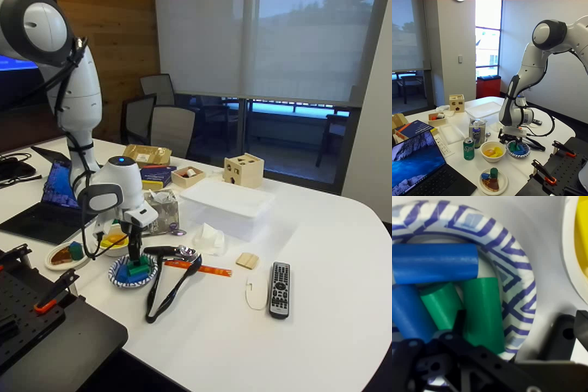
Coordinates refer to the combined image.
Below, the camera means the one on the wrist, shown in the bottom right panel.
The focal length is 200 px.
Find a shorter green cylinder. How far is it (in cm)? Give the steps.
Location: (440, 303)
Endpoints: (429, 312), (459, 297)
Apparent size = sqrt((459 - 429)**2 + (312 - 297)**2) = 34 px
Actual size ~ 2.7 cm
Depth = focal length * actual size / apparent size = 200 * 2.7 / 34 = 15.9 cm
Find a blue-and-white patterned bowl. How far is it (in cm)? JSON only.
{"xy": [519, 264], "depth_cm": 14.5}
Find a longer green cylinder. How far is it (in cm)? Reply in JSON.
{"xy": [484, 310], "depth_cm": 15.5}
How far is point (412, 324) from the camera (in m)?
0.154
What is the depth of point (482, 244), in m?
0.147
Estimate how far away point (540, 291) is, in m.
0.198
